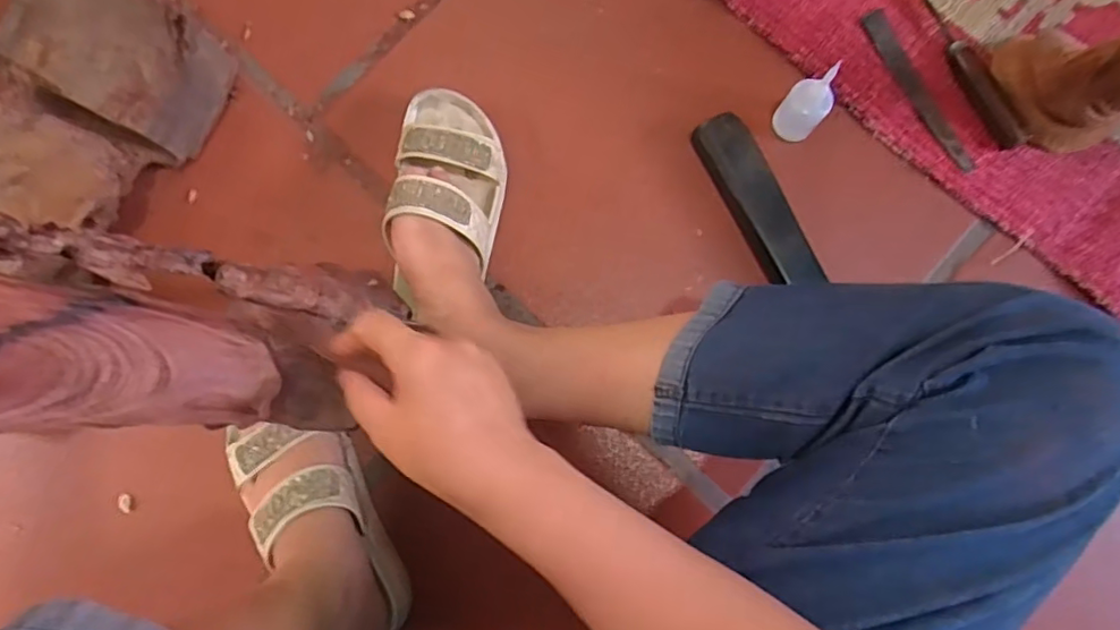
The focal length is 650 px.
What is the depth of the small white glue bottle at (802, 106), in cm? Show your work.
Endpoints: (841, 61), (777, 136)
True size ≈ 8.2 cm
Apparent size = √((841 − 777)² + (136 − 61)²) = 99 px
Depth = focal length × true size ÷ apparent size = 650 × 8.2 ÷ 99 = 53.8 cm
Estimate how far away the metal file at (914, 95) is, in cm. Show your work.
Endpoints: (867, 12), (964, 172)
True size ≈ 16.6 cm
Apparent size = √((964 − 867)² + (172 − 12)²) = 187 px
Depth = focal length × true size ÷ apparent size = 650 × 16.6 ÷ 187 = 57.7 cm
